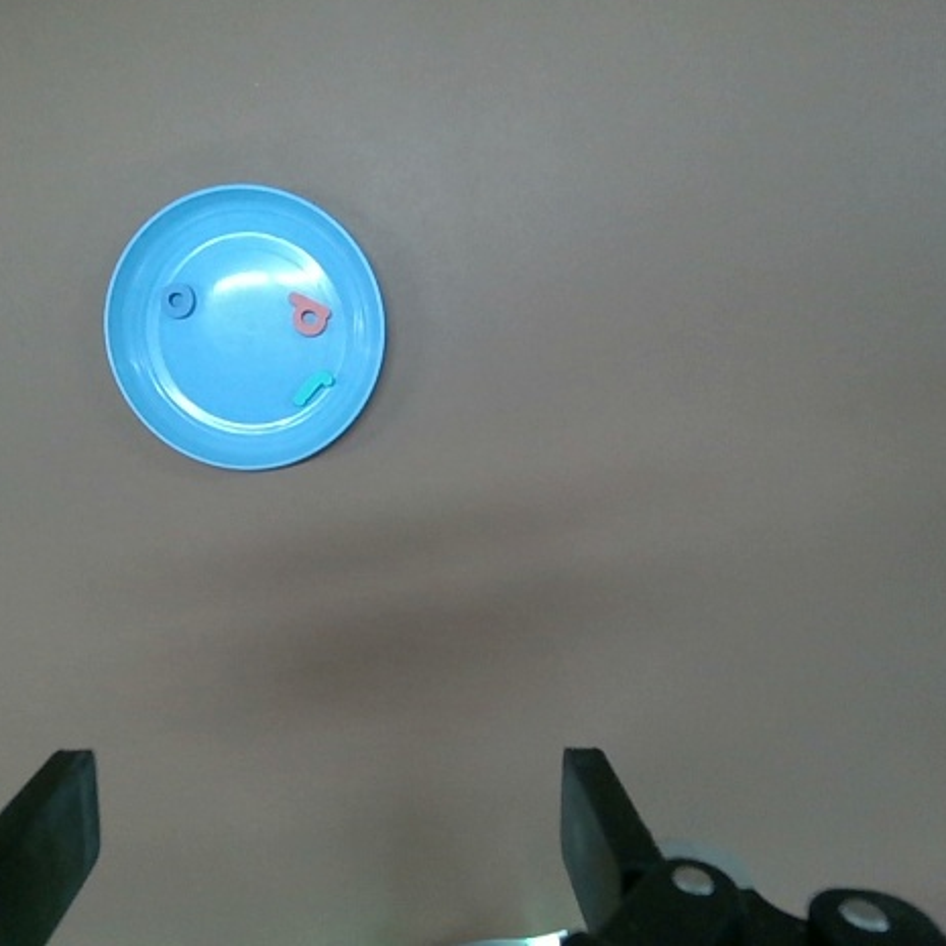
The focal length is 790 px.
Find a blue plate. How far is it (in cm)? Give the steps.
Location: (243, 304)
Opposite edges: (244, 186), (244, 468)
Size in pixels = 468 − 186 = 282 px
True size ≈ 19.8 cm
Depth = focal length × true size / size in pixels = 790 × 19.8 / 282 = 55.5 cm
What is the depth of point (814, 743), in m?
0.62
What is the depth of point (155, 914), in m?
0.66
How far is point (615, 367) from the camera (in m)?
0.58
